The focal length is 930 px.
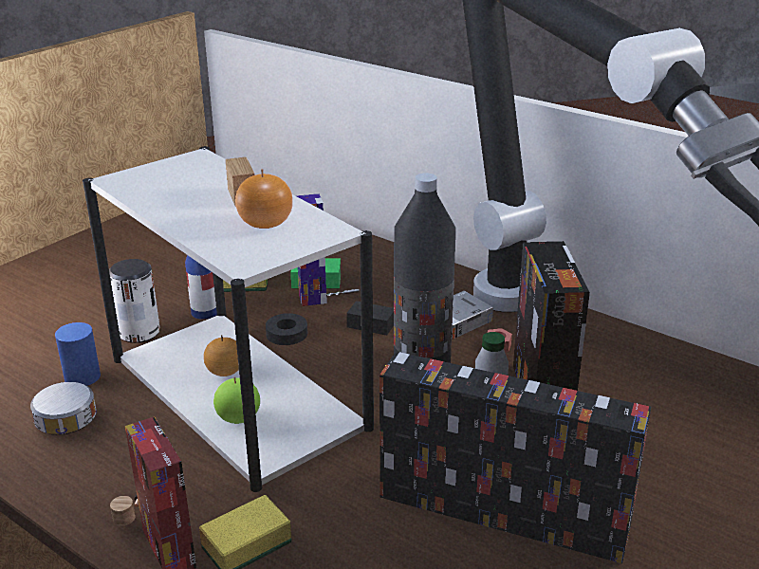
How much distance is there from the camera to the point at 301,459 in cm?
122.5

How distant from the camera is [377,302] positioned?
5.224ft

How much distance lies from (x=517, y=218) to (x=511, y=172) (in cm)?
7.5

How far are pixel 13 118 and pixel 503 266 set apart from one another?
902 millimetres

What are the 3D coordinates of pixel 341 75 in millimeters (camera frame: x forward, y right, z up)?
(1778, -74, 401)

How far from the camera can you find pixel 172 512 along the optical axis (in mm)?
1014

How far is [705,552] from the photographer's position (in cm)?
108.9

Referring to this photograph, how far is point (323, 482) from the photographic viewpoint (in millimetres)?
1198

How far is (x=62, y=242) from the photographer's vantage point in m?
1.798

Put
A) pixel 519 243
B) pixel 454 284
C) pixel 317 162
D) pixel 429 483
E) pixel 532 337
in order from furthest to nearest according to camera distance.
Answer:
pixel 317 162 → pixel 454 284 → pixel 519 243 → pixel 532 337 → pixel 429 483

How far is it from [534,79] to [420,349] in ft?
13.422

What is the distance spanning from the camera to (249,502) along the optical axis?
3.662 feet

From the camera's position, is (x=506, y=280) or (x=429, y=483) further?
(x=506, y=280)

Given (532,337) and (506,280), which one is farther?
(506,280)

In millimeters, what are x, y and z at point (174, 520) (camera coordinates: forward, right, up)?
(1020, -226, -259)

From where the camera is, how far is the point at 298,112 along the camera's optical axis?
1887 mm

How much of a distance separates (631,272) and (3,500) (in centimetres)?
101.9

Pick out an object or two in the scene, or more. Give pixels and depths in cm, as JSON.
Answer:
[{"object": "box", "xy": [511, 453], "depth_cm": 105.9}, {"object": "bottle", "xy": [200, 289], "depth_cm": 152.0}]
